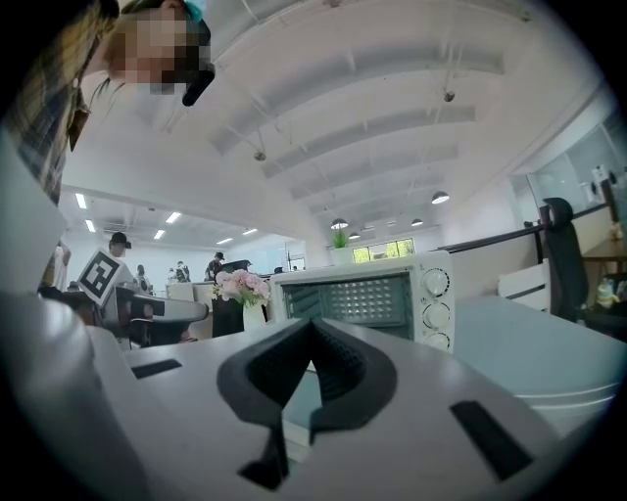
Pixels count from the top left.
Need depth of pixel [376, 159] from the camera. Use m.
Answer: 3.280 m
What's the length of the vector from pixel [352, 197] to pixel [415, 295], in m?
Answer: 4.843 m
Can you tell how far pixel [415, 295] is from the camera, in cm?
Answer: 23.8 cm
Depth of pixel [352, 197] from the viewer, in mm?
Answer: 4625 mm
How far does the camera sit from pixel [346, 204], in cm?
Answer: 499.1 cm
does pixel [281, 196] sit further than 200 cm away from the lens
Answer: yes
